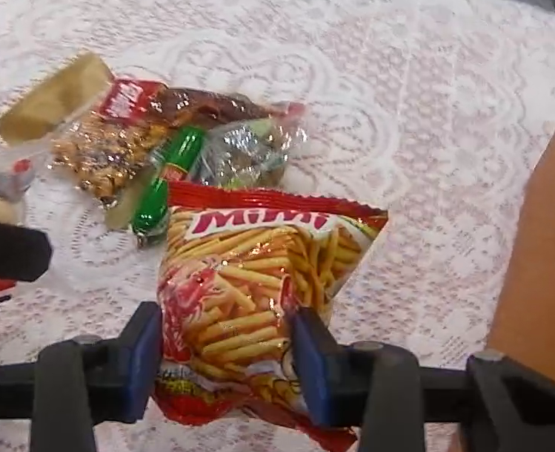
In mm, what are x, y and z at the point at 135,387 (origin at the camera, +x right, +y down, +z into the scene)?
(-25, 30, 97)

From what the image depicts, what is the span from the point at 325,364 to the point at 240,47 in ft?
1.207

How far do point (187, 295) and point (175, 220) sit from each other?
0.028 m

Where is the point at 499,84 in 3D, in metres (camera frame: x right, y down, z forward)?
(0.185, -0.113, 0.424)

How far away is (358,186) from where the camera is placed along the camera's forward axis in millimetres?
351

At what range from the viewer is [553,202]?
0.269 meters

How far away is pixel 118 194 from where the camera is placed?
0.325 meters

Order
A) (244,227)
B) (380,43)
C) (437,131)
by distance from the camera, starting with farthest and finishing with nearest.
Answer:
(380,43) → (437,131) → (244,227)

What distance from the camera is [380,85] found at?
16.17 inches

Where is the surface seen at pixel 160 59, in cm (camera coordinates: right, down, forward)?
(-9.1, -13.0, 41.6)

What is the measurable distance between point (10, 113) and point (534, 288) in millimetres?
323

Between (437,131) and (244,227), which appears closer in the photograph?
(244,227)

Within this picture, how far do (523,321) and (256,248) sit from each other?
155mm

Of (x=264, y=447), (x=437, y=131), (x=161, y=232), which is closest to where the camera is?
(x=264, y=447)

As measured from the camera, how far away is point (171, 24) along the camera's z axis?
446 mm

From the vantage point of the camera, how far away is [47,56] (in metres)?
0.414

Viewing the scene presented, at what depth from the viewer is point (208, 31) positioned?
44.0 centimetres

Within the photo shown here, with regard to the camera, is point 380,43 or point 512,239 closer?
point 512,239

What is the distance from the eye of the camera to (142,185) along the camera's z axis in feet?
1.076

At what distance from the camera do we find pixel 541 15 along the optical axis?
1.633 ft

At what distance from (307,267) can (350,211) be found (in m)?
0.025

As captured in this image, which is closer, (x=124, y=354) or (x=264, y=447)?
(x=124, y=354)

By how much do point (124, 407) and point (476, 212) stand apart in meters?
0.300
